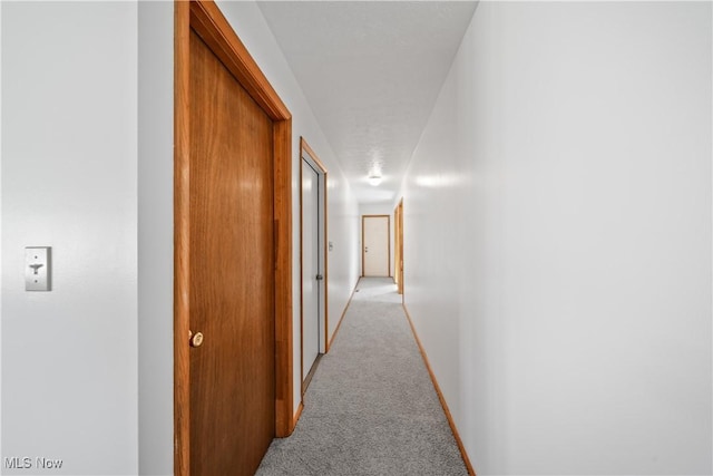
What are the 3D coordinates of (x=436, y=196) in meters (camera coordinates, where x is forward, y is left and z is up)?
(2.58, -0.70, 0.36)

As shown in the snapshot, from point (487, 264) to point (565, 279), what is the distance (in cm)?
52

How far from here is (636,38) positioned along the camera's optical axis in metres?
0.65

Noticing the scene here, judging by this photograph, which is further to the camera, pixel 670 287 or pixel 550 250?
pixel 550 250

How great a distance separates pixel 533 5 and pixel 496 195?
2.13 feet

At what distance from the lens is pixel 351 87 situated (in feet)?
7.45

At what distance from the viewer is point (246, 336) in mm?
1471

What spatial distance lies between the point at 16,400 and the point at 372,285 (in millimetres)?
7142

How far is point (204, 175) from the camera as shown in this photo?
3.60ft

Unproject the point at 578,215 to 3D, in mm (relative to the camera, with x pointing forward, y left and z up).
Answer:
(782, -590, 59)

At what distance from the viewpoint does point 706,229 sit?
1.82 ft

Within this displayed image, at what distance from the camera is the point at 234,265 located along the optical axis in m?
1.33

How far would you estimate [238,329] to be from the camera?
1383 millimetres

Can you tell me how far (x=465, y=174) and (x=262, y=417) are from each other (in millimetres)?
1802

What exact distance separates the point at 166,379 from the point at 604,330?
1.18 m

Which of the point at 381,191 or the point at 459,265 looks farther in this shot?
the point at 381,191

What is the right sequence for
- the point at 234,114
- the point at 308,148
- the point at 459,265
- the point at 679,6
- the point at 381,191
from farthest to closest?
1. the point at 381,191
2. the point at 308,148
3. the point at 459,265
4. the point at 234,114
5. the point at 679,6

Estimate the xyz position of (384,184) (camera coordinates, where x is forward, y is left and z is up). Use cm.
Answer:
(608, -59, 110)

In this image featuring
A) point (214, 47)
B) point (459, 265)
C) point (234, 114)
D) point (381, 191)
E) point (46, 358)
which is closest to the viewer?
point (46, 358)

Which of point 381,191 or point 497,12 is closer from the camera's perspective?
point 497,12

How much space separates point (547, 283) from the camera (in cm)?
91

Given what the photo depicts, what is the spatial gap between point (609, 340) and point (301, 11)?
71.3 inches

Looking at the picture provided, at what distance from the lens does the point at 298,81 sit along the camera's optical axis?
219 cm
